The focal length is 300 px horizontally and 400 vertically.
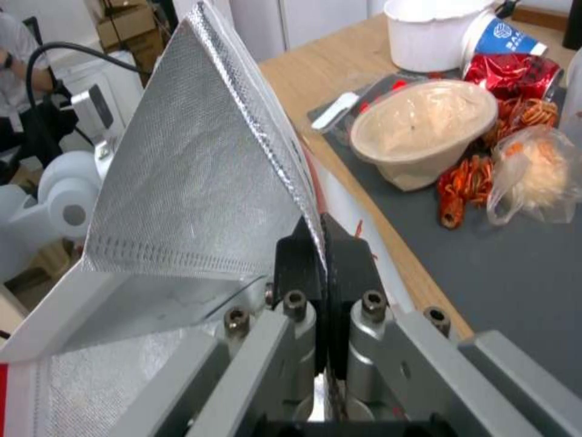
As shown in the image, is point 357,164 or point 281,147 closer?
point 281,147

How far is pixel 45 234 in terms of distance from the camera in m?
0.388

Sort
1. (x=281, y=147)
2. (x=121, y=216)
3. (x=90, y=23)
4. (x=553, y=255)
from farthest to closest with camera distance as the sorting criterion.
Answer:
1. (x=90, y=23)
2. (x=553, y=255)
3. (x=121, y=216)
4. (x=281, y=147)

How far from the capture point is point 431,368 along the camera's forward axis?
0.066 m

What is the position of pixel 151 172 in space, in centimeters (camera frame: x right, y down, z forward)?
(-7.1, -1.8, 14.7)

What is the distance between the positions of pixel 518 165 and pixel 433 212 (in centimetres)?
9.7

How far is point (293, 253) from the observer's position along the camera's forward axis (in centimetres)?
11.2

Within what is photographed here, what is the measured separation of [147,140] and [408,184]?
0.340 meters

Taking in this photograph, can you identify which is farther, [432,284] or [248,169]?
[432,284]

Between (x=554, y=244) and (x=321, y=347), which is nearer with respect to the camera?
(x=321, y=347)

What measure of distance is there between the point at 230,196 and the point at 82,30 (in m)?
3.190

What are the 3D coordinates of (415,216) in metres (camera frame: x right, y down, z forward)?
(0.161, -0.003, 0.382)

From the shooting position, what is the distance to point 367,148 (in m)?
0.403

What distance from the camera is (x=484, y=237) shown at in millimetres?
339

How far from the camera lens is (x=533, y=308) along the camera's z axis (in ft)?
0.911

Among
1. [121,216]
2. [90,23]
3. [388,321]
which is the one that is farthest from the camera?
[90,23]

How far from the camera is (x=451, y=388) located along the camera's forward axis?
0.061m

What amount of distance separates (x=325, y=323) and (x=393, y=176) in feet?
1.054

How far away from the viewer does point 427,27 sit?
0.561 metres

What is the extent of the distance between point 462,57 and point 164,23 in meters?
2.934

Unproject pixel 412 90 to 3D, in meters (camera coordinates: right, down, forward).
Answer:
(0.187, -0.151, 0.454)

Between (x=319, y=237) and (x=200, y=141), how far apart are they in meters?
0.076

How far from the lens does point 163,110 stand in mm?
136
